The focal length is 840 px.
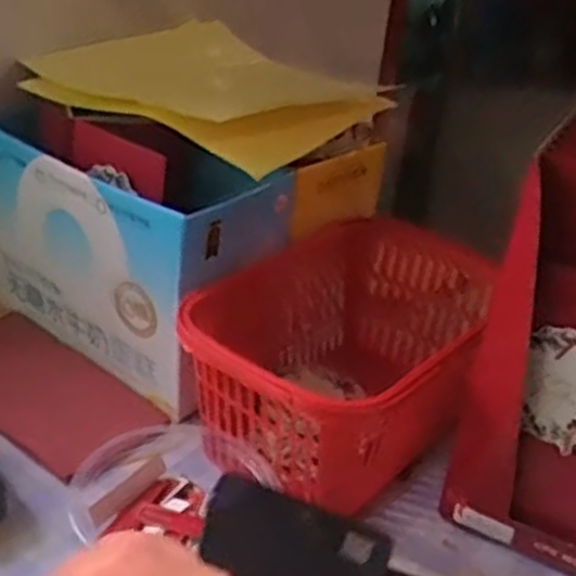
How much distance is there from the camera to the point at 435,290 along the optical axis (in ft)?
2.074

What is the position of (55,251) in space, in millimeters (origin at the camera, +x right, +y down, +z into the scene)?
(-167, -27, 600)

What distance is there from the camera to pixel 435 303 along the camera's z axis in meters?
0.636

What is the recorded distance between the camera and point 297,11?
4.153ft

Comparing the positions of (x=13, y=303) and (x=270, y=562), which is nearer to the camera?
(x=270, y=562)

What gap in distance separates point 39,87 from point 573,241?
377mm

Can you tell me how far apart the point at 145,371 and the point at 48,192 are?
14.2 cm

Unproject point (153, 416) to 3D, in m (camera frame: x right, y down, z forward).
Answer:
(-0.093, 0.088, 0.579)

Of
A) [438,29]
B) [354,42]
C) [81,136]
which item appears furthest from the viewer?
[438,29]

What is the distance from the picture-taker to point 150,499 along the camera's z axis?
49.2cm

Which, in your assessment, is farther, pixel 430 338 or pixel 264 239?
pixel 430 338

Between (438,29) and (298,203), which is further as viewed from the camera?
(438,29)

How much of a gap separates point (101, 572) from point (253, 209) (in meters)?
0.273

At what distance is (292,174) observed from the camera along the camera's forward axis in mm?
576

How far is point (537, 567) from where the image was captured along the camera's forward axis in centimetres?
49.8

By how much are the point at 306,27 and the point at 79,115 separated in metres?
0.780

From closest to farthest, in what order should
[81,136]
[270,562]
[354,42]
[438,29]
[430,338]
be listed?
1. [270,562]
2. [81,136]
3. [430,338]
4. [354,42]
5. [438,29]

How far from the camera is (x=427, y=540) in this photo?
1.705 feet

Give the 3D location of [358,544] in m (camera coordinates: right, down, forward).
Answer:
(0.026, 0.094, 0.311)

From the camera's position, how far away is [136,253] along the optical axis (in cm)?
54.1

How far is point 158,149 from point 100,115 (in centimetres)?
4.8

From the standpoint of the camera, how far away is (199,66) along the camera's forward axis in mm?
648

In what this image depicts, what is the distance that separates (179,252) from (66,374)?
0.543 ft
